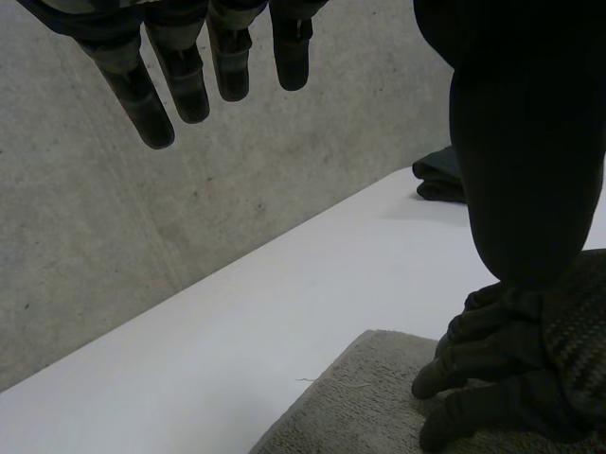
[request] Pixel <135, 142> — depth?
[reply] about 62.2 centimetres
[request] From the camera, how far is pixel <92, 90>?
[reply] about 57.9 centimetres
[request] Which is closer to the camera if you compare pixel <257, 223> and pixel <179, 151>?
[reply] pixel <179, 151>
